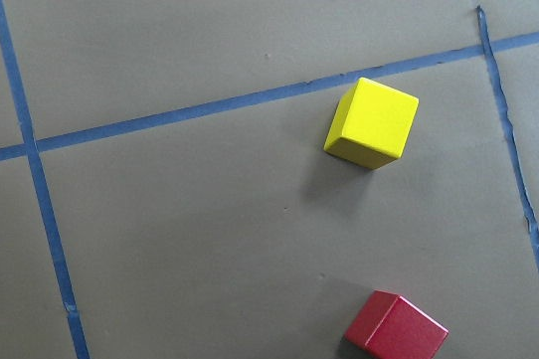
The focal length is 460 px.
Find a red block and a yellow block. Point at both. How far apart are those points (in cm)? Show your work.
Red block: at (392, 328), depth ≈ 34.4 cm
Yellow block: at (374, 114), depth ≈ 34.6 cm
Difference in the image plane ≈ 16.0 cm
Depth difference = 34.6 − 34.4 = 0.2 cm
Straight-line distance = √(difference in the image plane² + depth difference²) = √(16.0² + 0.2²) = 16.0 cm
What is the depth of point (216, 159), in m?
0.38
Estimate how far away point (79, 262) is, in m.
0.37
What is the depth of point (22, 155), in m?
0.37
